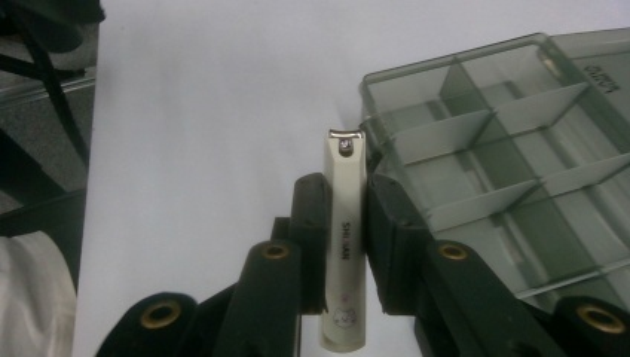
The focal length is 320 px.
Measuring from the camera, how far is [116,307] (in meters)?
0.190

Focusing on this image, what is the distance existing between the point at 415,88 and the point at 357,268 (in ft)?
0.567

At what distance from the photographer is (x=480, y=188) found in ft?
0.688

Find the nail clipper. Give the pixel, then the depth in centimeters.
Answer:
[342,240], 8.6 centimeters

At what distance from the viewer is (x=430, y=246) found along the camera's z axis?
0.228ft

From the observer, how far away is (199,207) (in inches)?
8.49

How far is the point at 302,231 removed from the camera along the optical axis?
71mm

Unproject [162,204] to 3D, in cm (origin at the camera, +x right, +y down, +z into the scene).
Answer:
(-10.3, 1.8, 21.8)

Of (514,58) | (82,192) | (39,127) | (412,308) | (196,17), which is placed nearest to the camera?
(412,308)

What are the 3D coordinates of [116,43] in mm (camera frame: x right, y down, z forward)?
(-180, -122, 291)

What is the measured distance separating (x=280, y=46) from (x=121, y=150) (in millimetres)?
154

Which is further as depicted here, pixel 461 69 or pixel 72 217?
pixel 72 217

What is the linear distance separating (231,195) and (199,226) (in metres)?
0.028

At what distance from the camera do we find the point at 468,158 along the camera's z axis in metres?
0.218

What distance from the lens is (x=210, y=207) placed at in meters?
0.215

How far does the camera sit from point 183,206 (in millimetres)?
217

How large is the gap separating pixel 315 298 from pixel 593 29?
345 millimetres

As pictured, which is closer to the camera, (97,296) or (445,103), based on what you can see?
(97,296)
